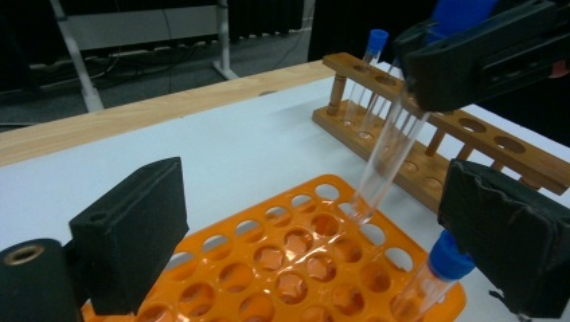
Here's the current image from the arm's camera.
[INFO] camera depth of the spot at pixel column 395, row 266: 18cm
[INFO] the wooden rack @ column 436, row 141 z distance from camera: 31cm
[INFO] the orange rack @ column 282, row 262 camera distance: 17cm
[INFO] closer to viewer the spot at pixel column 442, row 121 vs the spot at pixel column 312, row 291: the spot at pixel column 312, row 291
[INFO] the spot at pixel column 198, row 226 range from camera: 24cm
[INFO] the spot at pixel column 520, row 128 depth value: 41cm
